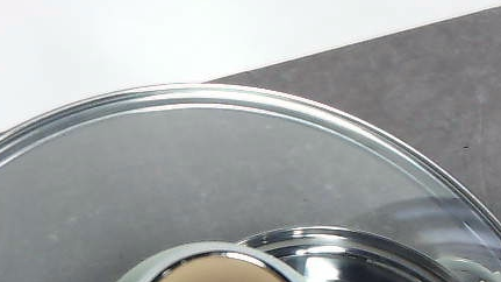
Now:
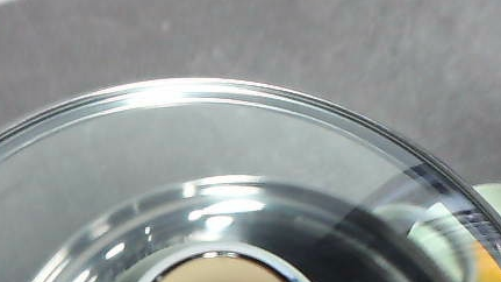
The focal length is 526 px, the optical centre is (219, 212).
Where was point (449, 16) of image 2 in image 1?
out of view
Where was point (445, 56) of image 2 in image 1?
out of view
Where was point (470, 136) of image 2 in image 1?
out of view
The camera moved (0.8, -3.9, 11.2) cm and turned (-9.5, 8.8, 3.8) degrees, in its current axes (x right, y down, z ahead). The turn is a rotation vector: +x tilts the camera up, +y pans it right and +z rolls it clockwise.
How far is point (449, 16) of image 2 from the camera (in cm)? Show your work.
Same point in image 1: out of view, so can't triangulate
Depth ≈ 62.3 cm
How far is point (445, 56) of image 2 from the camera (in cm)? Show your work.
Same point in image 1: out of view, so can't triangulate
Depth ≈ 58.4 cm
